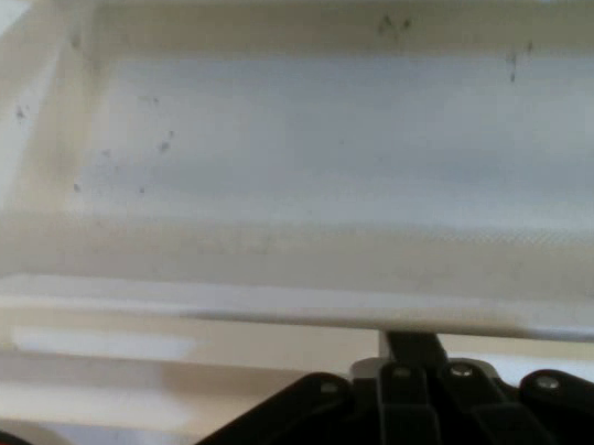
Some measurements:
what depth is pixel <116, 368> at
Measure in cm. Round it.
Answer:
37 centimeters
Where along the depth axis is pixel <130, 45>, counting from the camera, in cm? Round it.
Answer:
41 centimeters
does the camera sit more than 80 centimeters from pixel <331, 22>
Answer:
no
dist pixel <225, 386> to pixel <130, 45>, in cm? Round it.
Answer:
21 centimeters
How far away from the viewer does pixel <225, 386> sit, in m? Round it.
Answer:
0.36 meters
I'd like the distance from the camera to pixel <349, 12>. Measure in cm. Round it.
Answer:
40 centimeters
